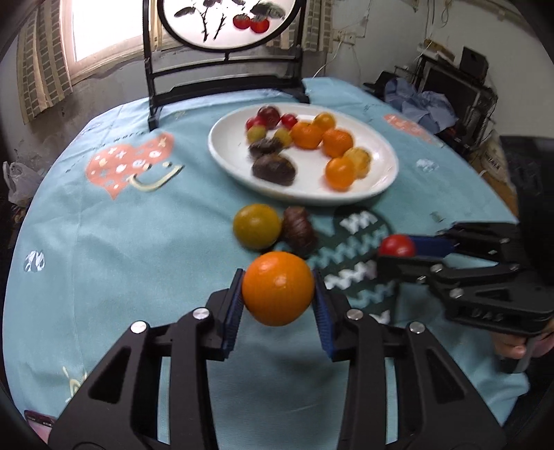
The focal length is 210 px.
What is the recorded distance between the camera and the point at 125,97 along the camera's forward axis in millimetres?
715

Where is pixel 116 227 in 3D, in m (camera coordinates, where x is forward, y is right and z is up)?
(0.180, -0.172, -0.009)

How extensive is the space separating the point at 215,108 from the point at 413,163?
0.39 metres

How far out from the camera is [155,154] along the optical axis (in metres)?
0.27

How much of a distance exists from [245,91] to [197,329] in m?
0.57

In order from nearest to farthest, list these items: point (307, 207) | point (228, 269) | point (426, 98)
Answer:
point (228, 269), point (307, 207), point (426, 98)

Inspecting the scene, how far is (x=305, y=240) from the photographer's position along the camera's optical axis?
0.16m

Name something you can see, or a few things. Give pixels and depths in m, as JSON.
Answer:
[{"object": "smooth orange", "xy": [278, 288], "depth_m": 0.092}, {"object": "yellow-green fruit", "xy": [256, 226], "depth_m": 0.167}]

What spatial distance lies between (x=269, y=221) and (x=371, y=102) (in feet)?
1.74

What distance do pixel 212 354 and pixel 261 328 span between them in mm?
82

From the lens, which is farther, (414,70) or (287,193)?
(414,70)

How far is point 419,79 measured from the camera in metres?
1.04

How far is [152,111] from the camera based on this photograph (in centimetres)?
32.9

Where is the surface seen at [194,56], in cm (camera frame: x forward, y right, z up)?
(73.9, -39.3, 77.6)

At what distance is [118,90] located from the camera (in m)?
0.67

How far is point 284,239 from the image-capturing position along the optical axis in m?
0.18

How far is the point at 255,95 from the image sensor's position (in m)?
0.47

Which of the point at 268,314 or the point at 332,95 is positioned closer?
the point at 268,314
